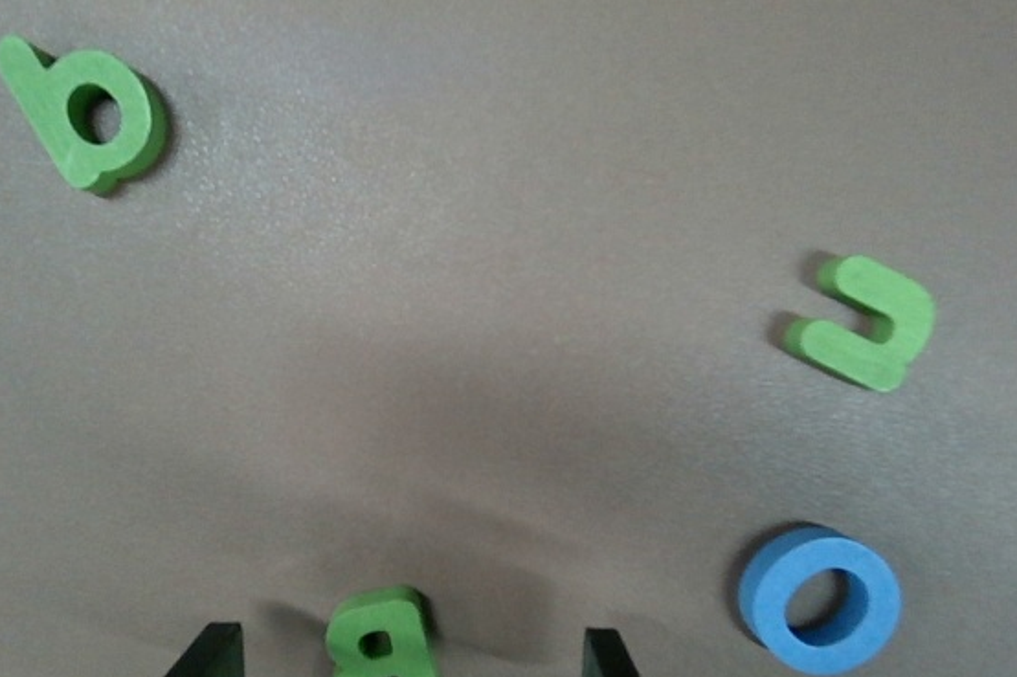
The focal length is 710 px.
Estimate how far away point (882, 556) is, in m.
0.163
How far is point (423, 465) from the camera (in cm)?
16.0
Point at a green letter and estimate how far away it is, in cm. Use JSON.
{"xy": [57, 92], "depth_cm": 14.2}
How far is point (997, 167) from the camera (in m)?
0.148
